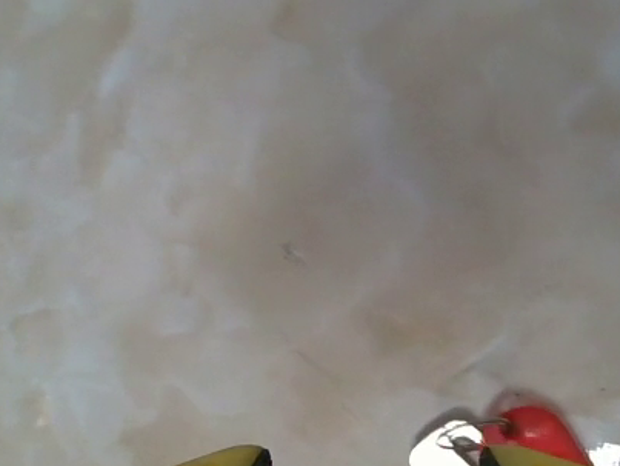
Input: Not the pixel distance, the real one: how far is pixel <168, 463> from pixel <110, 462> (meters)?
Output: ~0.021 m
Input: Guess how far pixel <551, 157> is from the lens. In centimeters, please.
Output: ~13.0 cm
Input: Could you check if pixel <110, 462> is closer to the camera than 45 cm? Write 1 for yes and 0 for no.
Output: 1
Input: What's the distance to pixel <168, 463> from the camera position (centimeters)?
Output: ~18.0 cm
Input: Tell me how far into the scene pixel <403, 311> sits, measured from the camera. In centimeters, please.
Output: ~14.7 cm
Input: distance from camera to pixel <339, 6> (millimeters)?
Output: ~145 mm
